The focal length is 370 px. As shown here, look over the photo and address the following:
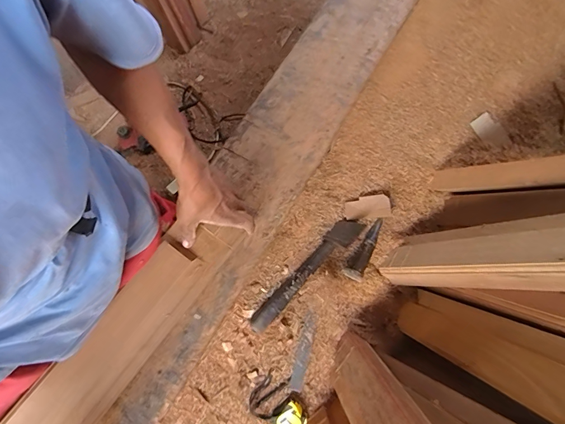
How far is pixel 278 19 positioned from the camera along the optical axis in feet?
5.243

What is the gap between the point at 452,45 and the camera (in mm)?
841

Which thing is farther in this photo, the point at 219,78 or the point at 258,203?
the point at 219,78

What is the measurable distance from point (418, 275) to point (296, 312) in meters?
0.281

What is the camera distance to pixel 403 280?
789 millimetres

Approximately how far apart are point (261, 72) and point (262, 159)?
912mm

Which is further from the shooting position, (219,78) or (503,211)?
(219,78)

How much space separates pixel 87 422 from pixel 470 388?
0.603 m

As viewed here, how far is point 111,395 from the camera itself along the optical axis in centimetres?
54.3

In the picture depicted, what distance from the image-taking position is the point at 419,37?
0.834 metres

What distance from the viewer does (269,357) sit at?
0.831m

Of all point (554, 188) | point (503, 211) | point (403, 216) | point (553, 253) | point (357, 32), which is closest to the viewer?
point (553, 253)

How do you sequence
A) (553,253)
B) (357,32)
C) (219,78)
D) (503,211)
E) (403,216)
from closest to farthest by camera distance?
(553,253) < (503,211) < (357,32) < (403,216) < (219,78)

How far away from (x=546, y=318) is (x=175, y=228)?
0.553 meters

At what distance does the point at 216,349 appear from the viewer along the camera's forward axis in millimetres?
864

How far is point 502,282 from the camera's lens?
1.873 ft

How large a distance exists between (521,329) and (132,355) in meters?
0.590

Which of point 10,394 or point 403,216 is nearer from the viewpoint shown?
point 10,394

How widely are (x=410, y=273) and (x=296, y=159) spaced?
1.077 ft

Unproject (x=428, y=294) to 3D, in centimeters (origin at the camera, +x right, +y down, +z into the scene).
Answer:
(31.4, 17.8, 79.0)

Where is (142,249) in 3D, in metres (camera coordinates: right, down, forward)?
(-0.206, 0.055, 0.540)

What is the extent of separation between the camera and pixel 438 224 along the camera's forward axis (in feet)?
2.713

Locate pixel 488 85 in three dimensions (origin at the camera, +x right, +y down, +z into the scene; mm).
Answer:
(475, -293, 847)
